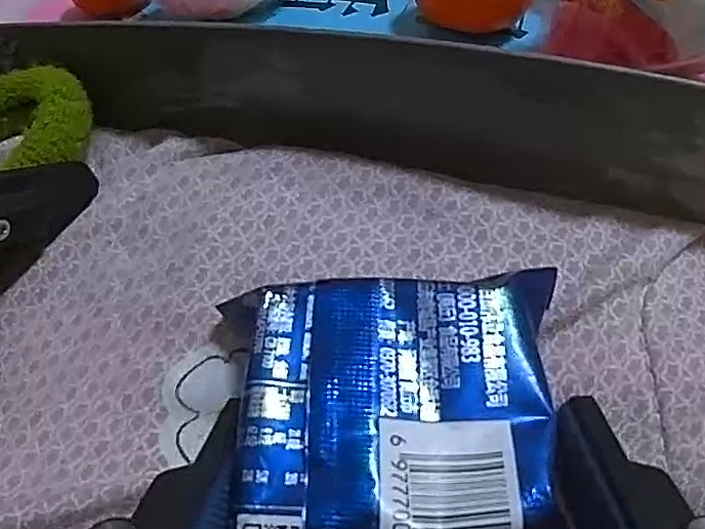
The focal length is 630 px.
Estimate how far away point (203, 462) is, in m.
0.090
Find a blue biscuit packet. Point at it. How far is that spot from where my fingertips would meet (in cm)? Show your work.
Where the fingertips would meet: at (419, 423), depth: about 12.9 cm
Blue biscuit packet: at (395, 441), depth: about 9.5 cm
Forward = object depth - fingertip depth = 9.5 - 12.9 = -3.4 cm
Right of the fingertips: about -0.4 cm
Down from the fingertips: about -0.7 cm
Total distance = sqrt(forward^2 + right^2 + down^2) = sqrt((-3.4)^2 + (-0.4)^2 + (-0.7)^2) = 3.5 cm
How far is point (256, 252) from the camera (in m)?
0.142
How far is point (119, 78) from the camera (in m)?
0.160
